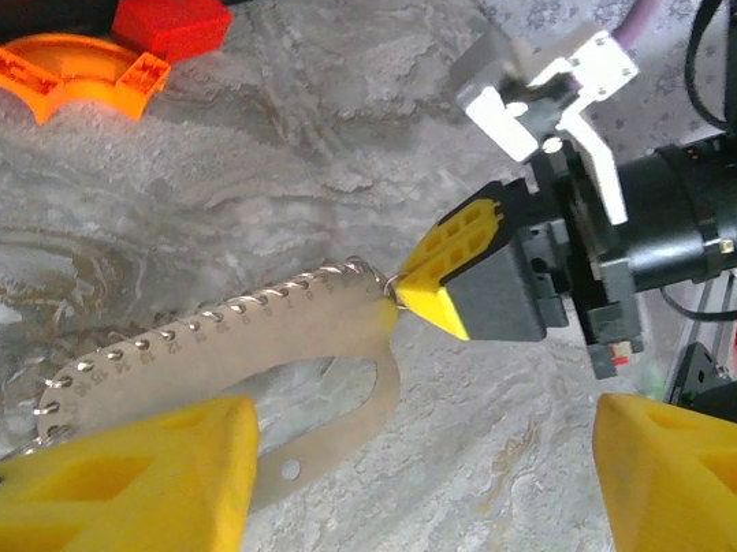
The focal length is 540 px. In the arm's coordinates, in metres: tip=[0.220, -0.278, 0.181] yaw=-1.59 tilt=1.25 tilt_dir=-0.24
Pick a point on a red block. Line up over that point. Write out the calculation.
Red block: at (178, 25)
Spot straight below the gripper: below the image
Offset right in the image ≈ -0.086 m
Offset up in the image ≈ 0.250 m
Image right, in the arm's axes = (cos(yaw), sin(yaw)) = (cos(-1.59), sin(-1.59)) = (-0.019, -1.000)
Image up, in the arm's axes = (-sin(yaw), cos(yaw)) = (1.000, -0.019)
Move = offset right × image right + offset up × image up = -0.086 × (-0.019, -1.000) + 0.250 × (1.000, -0.019) = (0.252, 0.081) m
Goal = tip + move = (0.220, -0.278) + (0.252, 0.081) = (0.472, -0.197) m
Distance to move = √(0.252² + 0.081²) = 0.265 m
Lined up before the move (within 0.02 m)? 0.265 ≥ 0.02, so no
